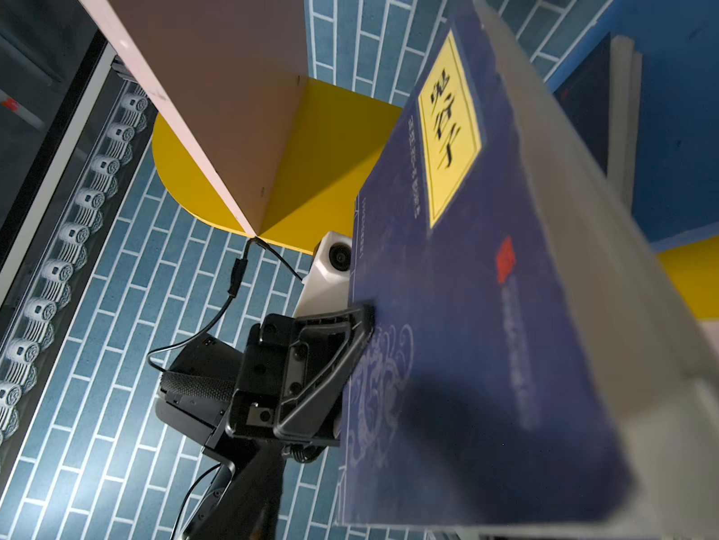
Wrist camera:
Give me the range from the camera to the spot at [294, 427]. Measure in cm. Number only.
14.1
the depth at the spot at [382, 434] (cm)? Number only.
9.4
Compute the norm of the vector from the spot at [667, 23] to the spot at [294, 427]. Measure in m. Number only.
0.305
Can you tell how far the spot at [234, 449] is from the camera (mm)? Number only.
234
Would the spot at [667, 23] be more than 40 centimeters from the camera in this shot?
no
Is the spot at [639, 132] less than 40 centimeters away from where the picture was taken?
yes
